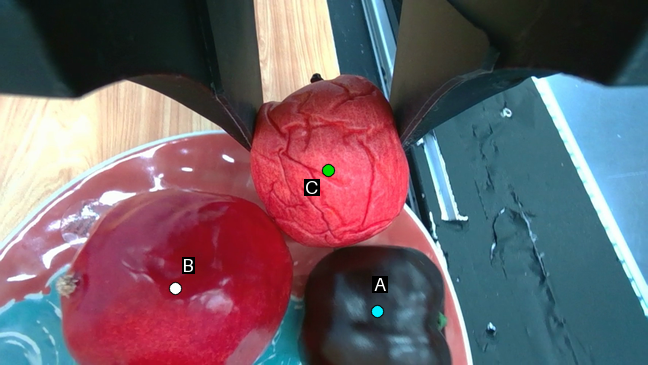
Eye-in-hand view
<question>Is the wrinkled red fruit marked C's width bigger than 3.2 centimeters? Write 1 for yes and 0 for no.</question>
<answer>1</answer>
